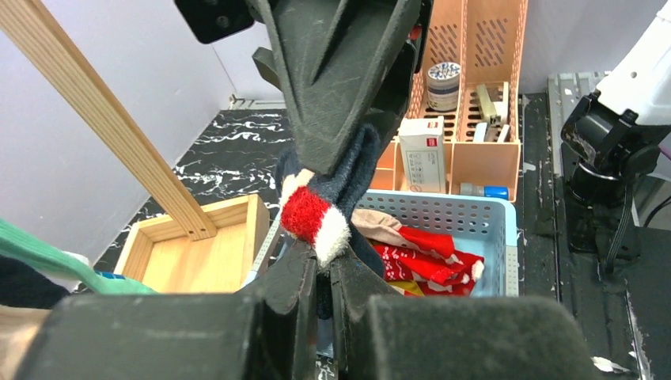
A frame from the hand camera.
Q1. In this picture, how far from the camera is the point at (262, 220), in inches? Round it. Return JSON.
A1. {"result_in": 22}

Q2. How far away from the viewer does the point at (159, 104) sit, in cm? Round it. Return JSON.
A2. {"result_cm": 74}

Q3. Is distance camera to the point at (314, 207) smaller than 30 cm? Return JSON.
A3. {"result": true}

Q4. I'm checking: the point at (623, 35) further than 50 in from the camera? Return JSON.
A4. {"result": false}

